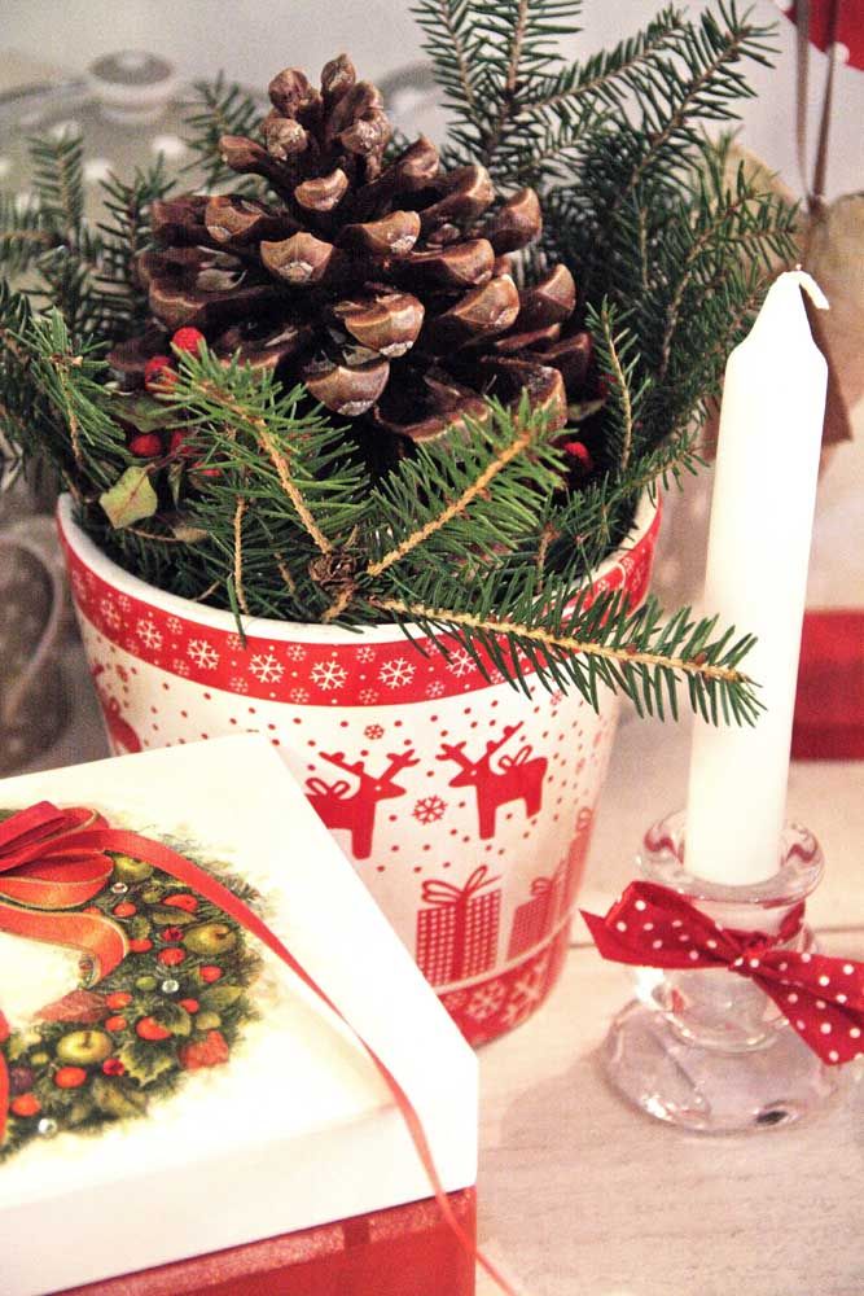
From the viewpoint of this photo, the white taper candle is 47.1 centimetres away.
Between point (478,905) and point (295,1110), the lens is nearest to point (295,1110).
The distance of the white taper candle located at (758,582) from the glass candle holder located at (720,1011) is about 10.8 centimetres.
The depth of the red and white ceramic pot is 48.4 centimetres.
From the lens, the glass candle holder is about 51.9 centimetres away.
Measured point to point, point (478,905) and the red and white ceramic pot located at (386,763) are 4.9 centimetres apart.
